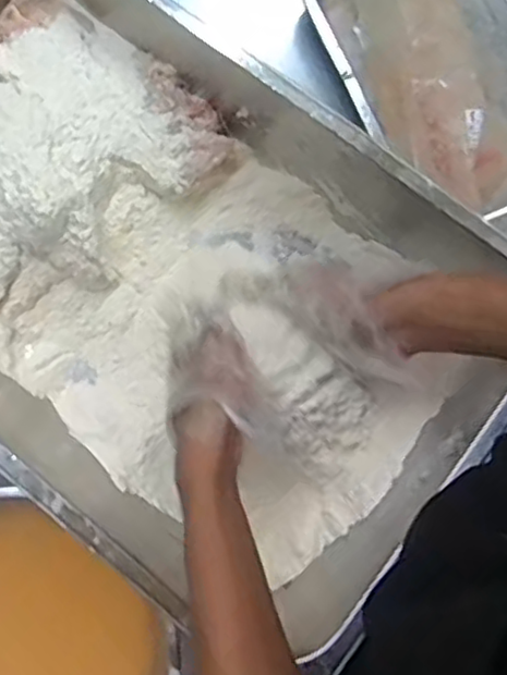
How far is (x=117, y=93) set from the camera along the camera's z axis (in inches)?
21.74

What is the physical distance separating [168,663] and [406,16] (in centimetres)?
49.8

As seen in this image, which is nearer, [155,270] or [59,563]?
[59,563]

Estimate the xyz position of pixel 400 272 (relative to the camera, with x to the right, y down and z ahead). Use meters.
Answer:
(0.123, -0.057, 0.627)

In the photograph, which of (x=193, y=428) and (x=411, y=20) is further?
(x=411, y=20)

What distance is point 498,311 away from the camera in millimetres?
464

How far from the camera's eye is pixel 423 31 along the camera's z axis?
20.87 inches

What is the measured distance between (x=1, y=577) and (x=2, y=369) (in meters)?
0.157

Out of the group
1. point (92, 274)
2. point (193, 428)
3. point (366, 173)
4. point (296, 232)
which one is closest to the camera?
point (193, 428)

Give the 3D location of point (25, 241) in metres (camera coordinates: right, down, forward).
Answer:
(-0.178, -0.075, 0.544)

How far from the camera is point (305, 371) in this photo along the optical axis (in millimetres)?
538

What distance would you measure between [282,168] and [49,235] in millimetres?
206

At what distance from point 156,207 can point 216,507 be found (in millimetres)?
267

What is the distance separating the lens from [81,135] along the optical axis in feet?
1.780

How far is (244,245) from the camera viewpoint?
637 mm

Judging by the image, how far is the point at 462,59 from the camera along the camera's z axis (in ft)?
1.797

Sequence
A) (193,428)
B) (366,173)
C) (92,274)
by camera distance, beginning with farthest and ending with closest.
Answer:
(92,274), (366,173), (193,428)

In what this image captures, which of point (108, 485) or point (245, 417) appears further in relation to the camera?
point (108, 485)

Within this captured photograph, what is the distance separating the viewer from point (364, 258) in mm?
635

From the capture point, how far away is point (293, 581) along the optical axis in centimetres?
58.8

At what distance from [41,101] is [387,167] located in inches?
10.58

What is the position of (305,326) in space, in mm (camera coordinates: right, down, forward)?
(35, -10, 513)

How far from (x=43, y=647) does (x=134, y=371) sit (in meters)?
0.211
